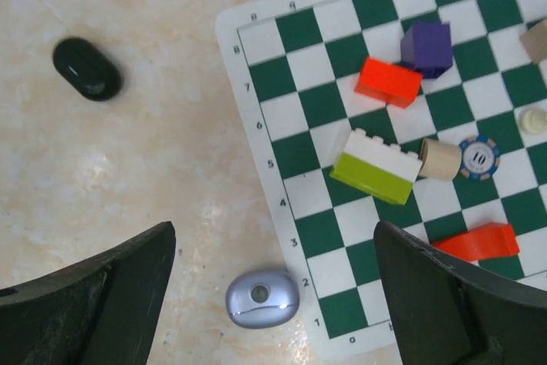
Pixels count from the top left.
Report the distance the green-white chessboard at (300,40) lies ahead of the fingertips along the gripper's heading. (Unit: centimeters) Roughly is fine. 22
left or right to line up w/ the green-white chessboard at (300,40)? right
